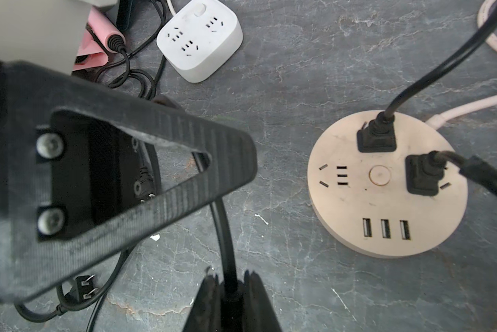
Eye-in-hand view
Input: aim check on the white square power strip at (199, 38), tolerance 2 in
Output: Nope.
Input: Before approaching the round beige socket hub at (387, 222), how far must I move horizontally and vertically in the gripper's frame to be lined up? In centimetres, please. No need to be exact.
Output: Right: 11 cm, down: 4 cm.
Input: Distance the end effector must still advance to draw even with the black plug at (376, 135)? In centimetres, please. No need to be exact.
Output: ~11 cm.
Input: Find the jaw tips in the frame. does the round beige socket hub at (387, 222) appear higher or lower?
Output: Higher.
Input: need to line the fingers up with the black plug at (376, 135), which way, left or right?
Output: Right.
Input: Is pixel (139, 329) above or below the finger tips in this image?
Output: Below.
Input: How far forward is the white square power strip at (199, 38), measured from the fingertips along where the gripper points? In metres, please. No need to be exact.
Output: ~0.28 m.
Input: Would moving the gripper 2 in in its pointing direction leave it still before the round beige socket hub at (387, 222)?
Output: Yep.
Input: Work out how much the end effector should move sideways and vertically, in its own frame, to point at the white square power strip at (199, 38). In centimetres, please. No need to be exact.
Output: Left: 4 cm, up: 5 cm.
